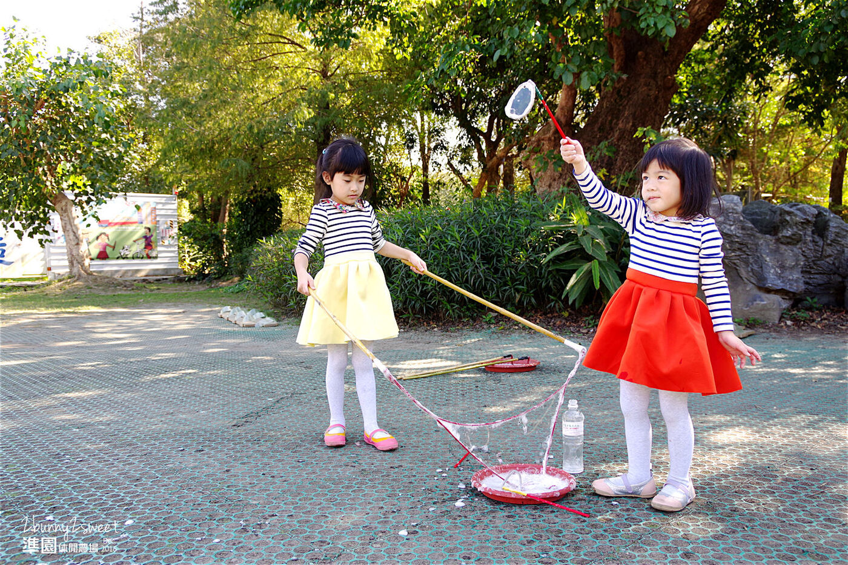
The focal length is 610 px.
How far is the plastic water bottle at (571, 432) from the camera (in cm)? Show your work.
Opposite edges: (573, 399), (572, 473)
Actual size ≈ 32.5 cm
Size in pixels = √((573 − 572)² + (473 − 399)²) = 74 px
Distance = focal length × actual size / size in pixels = 610 × 32.5 / 74 = 267.9 cm
